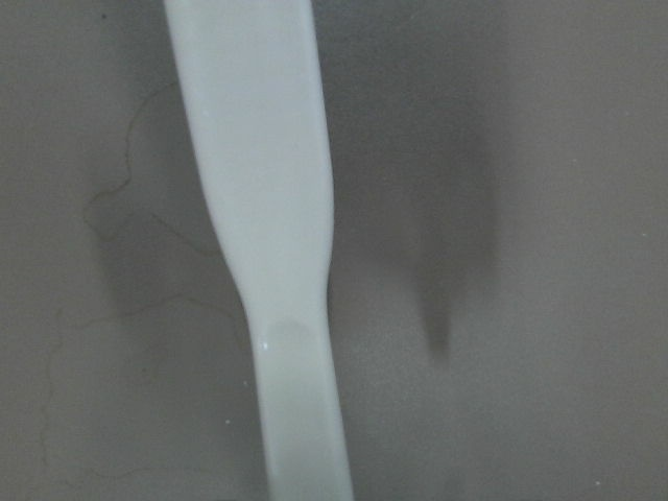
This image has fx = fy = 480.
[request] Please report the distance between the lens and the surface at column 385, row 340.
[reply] approx. 206 mm
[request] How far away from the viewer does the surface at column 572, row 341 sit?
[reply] approx. 212 mm
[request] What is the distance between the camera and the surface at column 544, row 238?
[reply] approx. 202 mm
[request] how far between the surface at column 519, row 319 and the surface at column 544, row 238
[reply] approx. 36 mm
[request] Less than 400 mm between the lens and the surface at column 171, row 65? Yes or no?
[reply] yes
